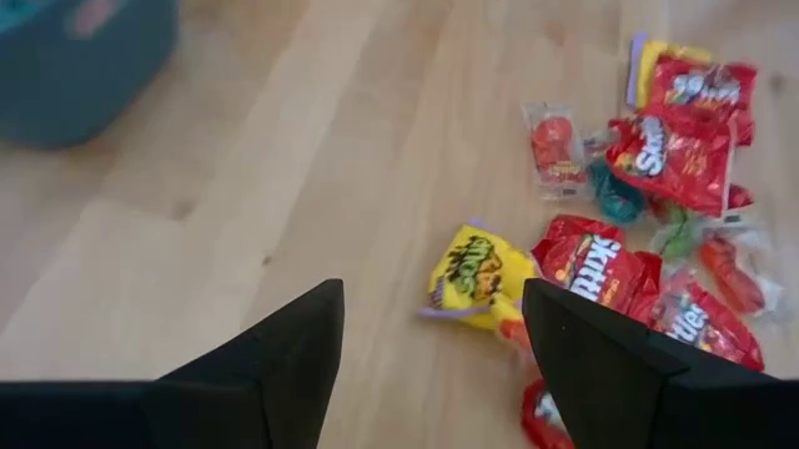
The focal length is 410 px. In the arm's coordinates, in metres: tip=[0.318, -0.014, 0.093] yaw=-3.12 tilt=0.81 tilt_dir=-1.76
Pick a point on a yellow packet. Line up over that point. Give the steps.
Yellow packet: at (476, 270)
Spot straight below the gripper: (381, 353)
Offset right in the picture ≈ 0.041 m
Offset up in the picture ≈ 0.036 m
Picture right, in the arm's axes = (cos(yaw), sin(yaw)) = (cos(-3.12), sin(-3.12)) = (-1.000, -0.022)
Picture up, in the arm's axes = (-sin(yaw), cos(yaw)) = (0.022, -1.000)
Move = offset right * picture right + offset up * picture up = 0.041 * (-1.000, -0.022) + 0.036 * (0.022, -1.000) = (-0.040, -0.037) m
Goal = tip + move = (0.318, -0.014) + (-0.040, -0.037) = (0.278, -0.051) m
Length of the move = sqrt((-0.040)^2 + (-0.037)^2) = 0.054 m
Lined up before moving (within 0.02 m)? 0.054 >= 0.02, so no
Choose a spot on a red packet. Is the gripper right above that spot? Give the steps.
Red packet: at (676, 155)
Spot straight below the gripper: (381, 353)
Offset right in the picture ≈ 0.172 m
Offset up in the picture ≈ 0.114 m
Picture right, in the arm's axes = (cos(yaw), sin(yaw)) = (cos(-3.12), sin(-3.12)) = (-1.000, -0.022)
Picture up, in the arm's axes = (-sin(yaw), cos(yaw)) = (0.022, -1.000)
Move = offset right * picture right + offset up * picture up = 0.172 * (-1.000, -0.022) + 0.114 * (0.022, -1.000) = (-0.169, -0.118) m
Goal = tip + move = (0.318, -0.014) + (-0.169, -0.118) = (0.149, -0.132) m
Length of the move = sqrt((-0.169)^2 + (-0.118)^2) = 0.206 m
Lined up (within 0.02 m)? 0.206 >= 0.02, so no
